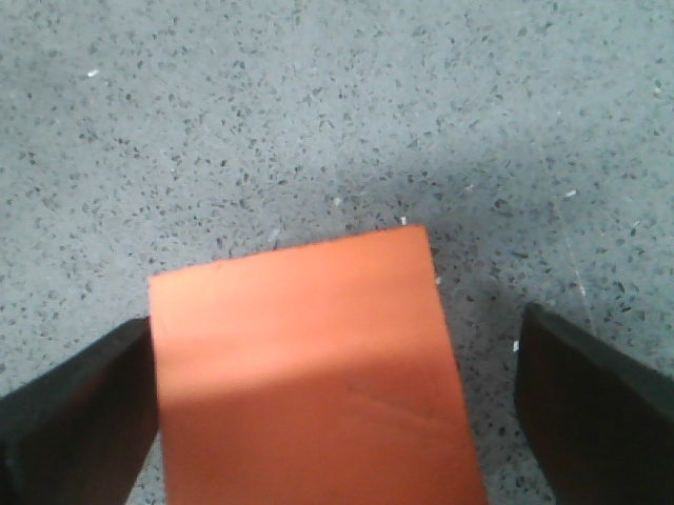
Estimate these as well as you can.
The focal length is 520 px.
does pixel (146, 244) exceed 30 centimetres in distance from the camera
Answer:
No
does pixel (540, 193) exceed 40 centimetres in distance from the camera
Answer:
No
does pixel (422, 279) exceed 6 centimetres in distance from the camera
Answer:
Yes
does pixel (276, 186) exceed 40 centimetres in distance from the camera
Answer:
No
